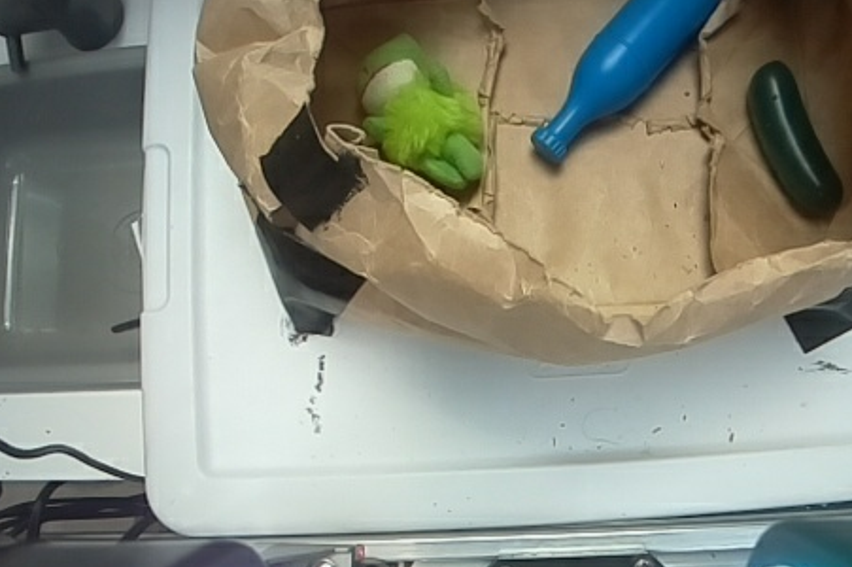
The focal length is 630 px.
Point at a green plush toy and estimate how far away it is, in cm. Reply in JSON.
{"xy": [422, 120], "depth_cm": 26.2}
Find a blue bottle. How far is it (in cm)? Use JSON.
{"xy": [645, 38], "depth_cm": 27.1}
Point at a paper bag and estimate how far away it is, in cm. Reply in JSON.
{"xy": [648, 246], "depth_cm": 29.0}
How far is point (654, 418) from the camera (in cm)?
28.1
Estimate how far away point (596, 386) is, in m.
0.283
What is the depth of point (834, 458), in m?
0.276
